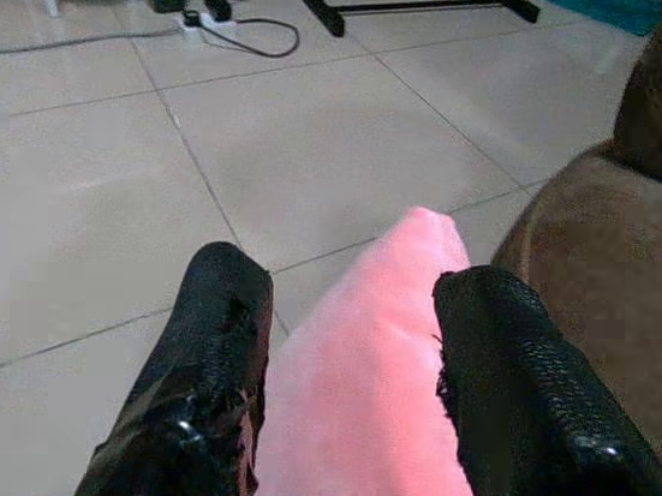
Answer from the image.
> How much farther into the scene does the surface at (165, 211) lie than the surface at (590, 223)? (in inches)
18.6 in
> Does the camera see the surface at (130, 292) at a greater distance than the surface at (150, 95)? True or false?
false
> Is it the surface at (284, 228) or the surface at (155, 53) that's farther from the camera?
the surface at (155, 53)
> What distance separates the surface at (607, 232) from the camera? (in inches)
13.0 in
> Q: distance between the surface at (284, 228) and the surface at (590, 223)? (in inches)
21.2 in
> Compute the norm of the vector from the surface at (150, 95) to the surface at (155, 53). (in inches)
7.0 in
